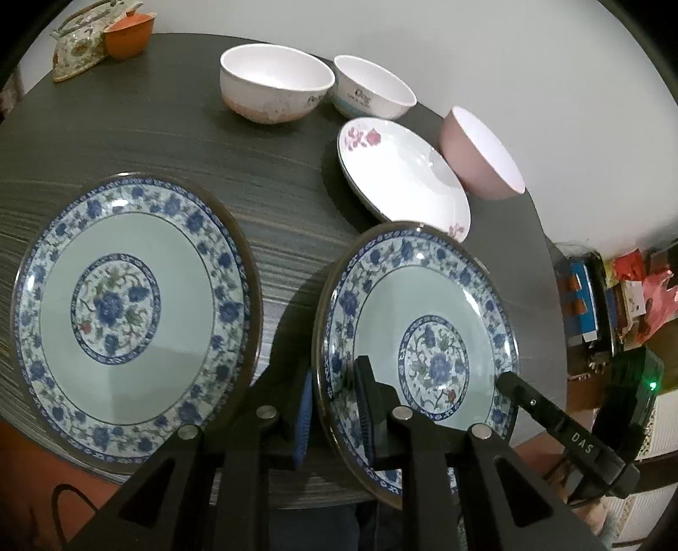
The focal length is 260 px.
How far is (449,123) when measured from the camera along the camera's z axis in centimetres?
24.9

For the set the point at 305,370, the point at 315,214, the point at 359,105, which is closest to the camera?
the point at 305,370

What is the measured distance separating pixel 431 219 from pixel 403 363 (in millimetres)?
171

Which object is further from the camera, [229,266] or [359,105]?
[359,105]

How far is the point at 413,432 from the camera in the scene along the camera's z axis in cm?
6.7

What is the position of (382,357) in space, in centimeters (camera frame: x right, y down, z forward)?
(2.7, 3.9, 15.1)

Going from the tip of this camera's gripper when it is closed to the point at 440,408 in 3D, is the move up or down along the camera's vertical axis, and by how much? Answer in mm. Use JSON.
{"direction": "down", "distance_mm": 49}

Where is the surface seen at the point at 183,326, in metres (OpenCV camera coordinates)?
(-0.093, 0.022, 0.138)

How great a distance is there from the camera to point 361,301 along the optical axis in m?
0.15

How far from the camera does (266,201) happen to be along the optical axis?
0.641 ft

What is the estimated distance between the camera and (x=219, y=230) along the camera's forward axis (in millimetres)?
153

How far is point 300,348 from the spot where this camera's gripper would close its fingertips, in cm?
5.1

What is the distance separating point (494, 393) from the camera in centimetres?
17.9

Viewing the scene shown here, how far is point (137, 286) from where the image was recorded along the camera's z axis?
0.428 ft

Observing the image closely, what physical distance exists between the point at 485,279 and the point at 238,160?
23.2cm

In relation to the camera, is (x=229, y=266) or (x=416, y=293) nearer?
(x=229, y=266)

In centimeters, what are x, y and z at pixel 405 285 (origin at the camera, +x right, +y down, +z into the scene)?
(4.5, -0.3, 17.0)

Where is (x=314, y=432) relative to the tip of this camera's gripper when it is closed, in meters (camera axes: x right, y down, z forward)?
(-0.015, 0.062, 0.029)

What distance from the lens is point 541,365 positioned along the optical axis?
0.32m

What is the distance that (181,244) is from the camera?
149 millimetres

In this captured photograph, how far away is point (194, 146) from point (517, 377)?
0.34 meters

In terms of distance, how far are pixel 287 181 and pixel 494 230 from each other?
1.016 feet

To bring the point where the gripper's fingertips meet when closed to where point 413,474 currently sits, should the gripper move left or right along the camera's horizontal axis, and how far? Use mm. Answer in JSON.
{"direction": "right", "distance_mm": 19}

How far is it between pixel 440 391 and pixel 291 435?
13.2 cm

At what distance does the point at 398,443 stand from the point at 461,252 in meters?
0.16

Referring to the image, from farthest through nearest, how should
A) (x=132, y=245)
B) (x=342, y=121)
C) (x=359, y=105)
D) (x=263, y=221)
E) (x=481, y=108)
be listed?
(x=481, y=108) → (x=342, y=121) → (x=359, y=105) → (x=263, y=221) → (x=132, y=245)

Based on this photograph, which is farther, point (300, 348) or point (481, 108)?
point (481, 108)
